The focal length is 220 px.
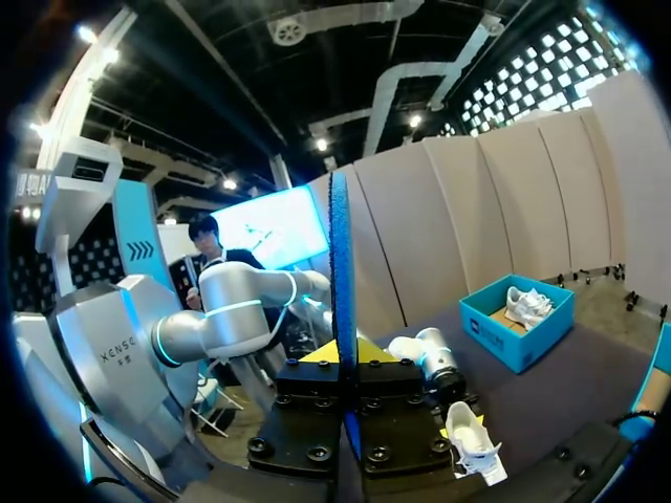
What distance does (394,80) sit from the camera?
3.45 metres

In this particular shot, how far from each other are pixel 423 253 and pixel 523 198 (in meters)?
1.30

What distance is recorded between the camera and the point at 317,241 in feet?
6.46

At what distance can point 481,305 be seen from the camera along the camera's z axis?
31.27 inches

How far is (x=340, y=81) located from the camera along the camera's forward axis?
3379 mm

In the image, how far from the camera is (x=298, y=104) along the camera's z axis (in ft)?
12.22

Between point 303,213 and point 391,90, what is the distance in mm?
3994

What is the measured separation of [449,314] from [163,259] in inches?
109.81

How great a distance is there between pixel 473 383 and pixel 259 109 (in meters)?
4.94

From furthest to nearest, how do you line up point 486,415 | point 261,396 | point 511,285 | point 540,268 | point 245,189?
1. point 245,189
2. point 540,268
3. point 261,396
4. point 511,285
5. point 486,415

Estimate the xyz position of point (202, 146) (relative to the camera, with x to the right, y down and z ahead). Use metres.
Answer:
(-3.167, -2.392, 3.497)

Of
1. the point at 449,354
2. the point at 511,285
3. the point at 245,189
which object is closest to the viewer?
the point at 449,354

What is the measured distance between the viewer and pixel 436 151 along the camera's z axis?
1722mm

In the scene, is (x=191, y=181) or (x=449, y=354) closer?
(x=449, y=354)

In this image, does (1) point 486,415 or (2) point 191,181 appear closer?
(1) point 486,415

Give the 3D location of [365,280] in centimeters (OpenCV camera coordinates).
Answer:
(14.0, 21.5, 209.9)

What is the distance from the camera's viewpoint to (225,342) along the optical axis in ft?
1.12

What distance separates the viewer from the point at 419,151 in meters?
1.77

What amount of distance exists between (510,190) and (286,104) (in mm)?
4268

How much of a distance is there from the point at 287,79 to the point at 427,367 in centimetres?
455.2

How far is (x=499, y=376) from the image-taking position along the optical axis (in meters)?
0.48

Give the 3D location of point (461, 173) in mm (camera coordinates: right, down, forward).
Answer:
(1055, -802, 1800)

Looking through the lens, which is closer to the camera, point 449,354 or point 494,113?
point 449,354
